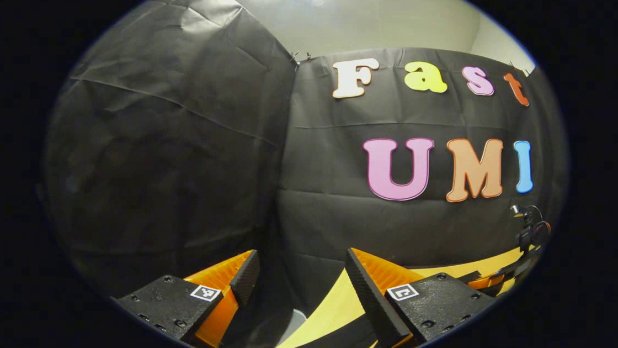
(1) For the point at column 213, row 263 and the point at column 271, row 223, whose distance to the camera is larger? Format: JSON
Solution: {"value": "point at column 271, row 223"}
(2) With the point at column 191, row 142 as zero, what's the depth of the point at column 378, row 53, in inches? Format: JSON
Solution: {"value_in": 14.9}
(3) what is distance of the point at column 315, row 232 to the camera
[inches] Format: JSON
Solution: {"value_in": 31.0}
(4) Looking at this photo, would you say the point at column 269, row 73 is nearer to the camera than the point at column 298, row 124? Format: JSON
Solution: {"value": true}
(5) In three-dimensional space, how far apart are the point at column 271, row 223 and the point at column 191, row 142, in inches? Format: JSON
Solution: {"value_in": 23.3}
